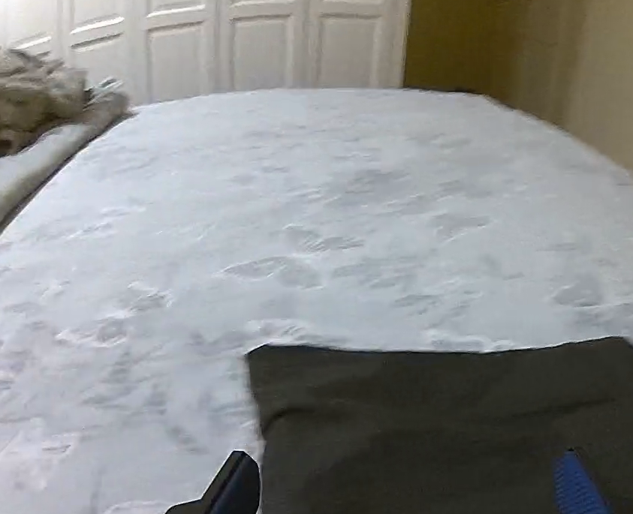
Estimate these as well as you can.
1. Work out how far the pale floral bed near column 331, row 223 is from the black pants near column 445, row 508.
413 mm
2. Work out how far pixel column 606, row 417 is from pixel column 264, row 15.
2209 mm
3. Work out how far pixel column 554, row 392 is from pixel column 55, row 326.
466 mm
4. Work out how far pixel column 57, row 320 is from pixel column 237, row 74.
1961 mm
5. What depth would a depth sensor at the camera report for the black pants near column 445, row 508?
218 mm
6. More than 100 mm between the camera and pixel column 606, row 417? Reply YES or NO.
YES
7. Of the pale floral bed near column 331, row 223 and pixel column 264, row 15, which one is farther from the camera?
Pixel column 264, row 15
